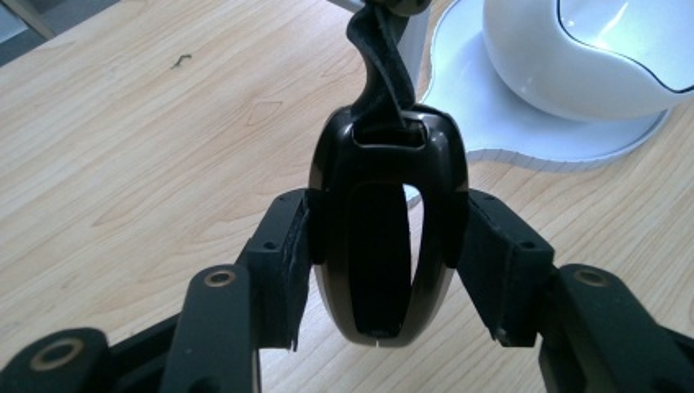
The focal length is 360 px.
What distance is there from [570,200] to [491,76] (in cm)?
10.0

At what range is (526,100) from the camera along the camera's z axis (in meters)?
0.218

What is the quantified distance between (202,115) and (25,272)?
6.09 inches

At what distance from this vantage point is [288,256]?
79 millimetres

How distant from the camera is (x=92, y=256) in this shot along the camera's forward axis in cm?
23.3

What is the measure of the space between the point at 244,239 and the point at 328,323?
2.99 inches

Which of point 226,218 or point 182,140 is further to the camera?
point 182,140

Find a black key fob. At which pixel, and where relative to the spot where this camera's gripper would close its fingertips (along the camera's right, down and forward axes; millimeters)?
(385, 238), offset (1, 4, -14)

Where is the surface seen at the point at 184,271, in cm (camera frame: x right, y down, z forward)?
(-10.5, 4.8, 22.7)

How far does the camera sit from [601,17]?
0.789ft

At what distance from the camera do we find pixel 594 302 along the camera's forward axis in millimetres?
61

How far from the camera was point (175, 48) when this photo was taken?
292 millimetres

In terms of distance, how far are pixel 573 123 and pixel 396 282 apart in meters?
0.200

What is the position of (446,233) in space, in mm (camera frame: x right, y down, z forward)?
(27, 10, 96)

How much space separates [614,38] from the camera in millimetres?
242

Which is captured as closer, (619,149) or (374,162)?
(374,162)

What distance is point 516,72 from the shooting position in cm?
20.4

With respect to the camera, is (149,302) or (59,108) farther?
(59,108)
